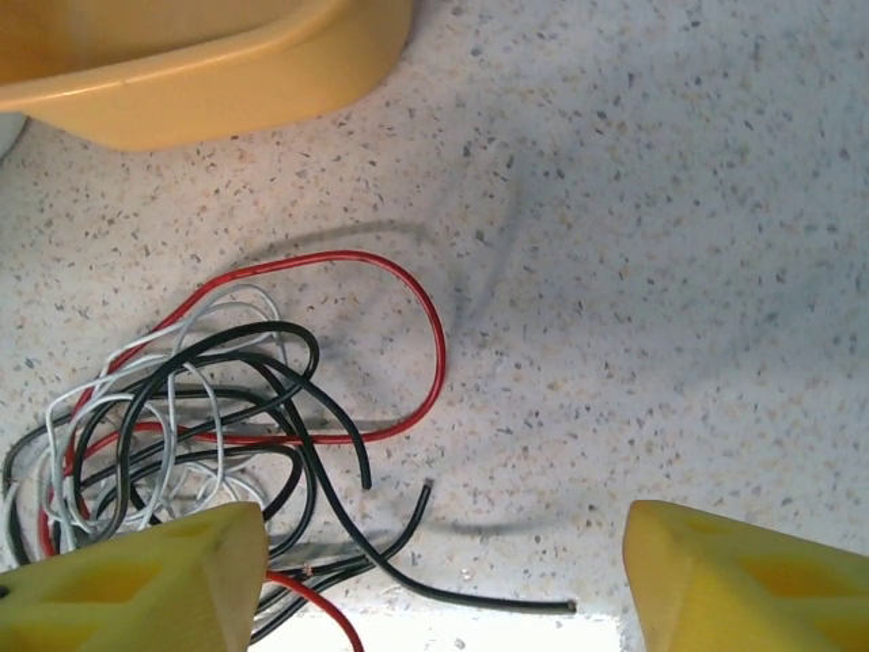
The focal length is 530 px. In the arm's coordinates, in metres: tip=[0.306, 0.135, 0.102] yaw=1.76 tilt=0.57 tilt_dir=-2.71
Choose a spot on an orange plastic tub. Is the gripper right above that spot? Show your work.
Orange plastic tub: at (125, 74)
Spot straight below the gripper: (485, 455)
Gap right in the picture ≈ -0.086 m
Gap up in the picture ≈ 0.106 m
Picture right, in the arm's axes = (cos(yaw), sin(yaw)) = (cos(1.76), sin(1.76)) = (-0.188, 0.982)
Picture up, in the arm's axes = (-sin(yaw), cos(yaw)) = (-0.982, -0.188)
Move = gap right * picture right + gap up * picture up = -0.086 * (-0.188, 0.982) + 0.106 * (-0.982, -0.188) = (-0.088, -0.104) m
New position = tip + move = (0.306, 0.135) + (-0.088, -0.104) = (0.218, 0.031) m
Distance to move = sqrt((-0.088)^2 + (-0.104)^2) = 0.136 m
Lined up (within 0.02 m)? 0.136 >= 0.02, so no
